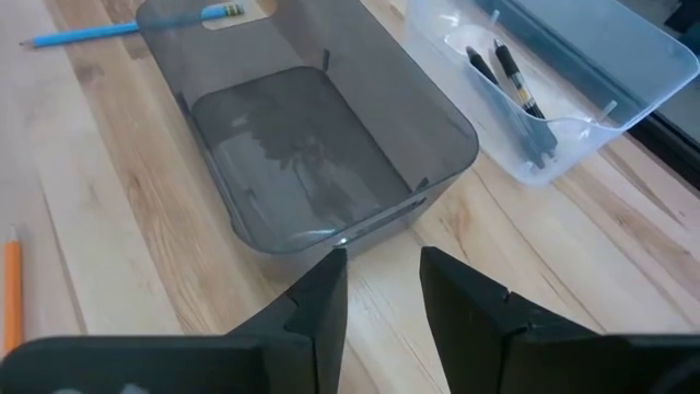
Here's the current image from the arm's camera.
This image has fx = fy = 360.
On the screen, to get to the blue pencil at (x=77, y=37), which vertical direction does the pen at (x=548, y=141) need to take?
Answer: up
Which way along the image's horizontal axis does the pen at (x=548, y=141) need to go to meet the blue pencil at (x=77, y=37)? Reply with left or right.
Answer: left
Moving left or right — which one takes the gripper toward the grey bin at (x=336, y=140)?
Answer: left
